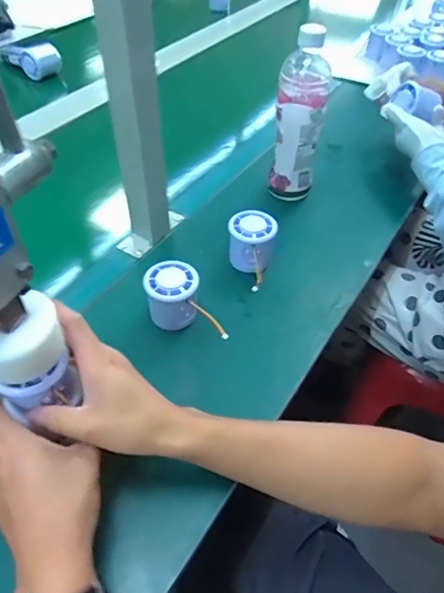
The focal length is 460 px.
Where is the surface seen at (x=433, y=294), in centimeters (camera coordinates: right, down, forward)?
(32.4, -0.2, 70.3)

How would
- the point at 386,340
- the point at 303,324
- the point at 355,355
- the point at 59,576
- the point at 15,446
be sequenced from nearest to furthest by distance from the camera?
the point at 59,576 → the point at 15,446 → the point at 303,324 → the point at 386,340 → the point at 355,355

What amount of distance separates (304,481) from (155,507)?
0.439ft

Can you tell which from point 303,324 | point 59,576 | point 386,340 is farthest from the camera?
point 386,340

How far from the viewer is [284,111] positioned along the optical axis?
0.586m

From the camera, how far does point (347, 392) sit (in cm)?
104.9

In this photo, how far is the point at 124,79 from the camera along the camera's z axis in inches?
17.82

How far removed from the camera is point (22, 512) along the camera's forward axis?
30.8cm

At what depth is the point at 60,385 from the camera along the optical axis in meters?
0.361

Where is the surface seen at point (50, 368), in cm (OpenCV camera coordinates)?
(-13.0, 5.5, 35.0)

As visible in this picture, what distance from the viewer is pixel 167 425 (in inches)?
13.78

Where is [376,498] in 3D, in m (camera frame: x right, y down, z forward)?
(0.119, 0.156, 0.353)

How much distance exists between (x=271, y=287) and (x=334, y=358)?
528 mm

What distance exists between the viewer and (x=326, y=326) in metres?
0.534

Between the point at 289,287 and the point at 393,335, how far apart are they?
0.953 ft

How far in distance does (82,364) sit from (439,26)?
3.576ft

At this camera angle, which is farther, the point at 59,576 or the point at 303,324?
the point at 303,324

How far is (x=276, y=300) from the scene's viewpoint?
543 millimetres

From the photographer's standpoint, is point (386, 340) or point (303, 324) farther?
point (386, 340)

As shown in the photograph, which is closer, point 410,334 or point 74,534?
point 74,534

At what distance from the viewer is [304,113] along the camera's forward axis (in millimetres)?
575

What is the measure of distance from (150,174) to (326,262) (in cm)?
24.0

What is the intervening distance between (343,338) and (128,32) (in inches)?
25.48
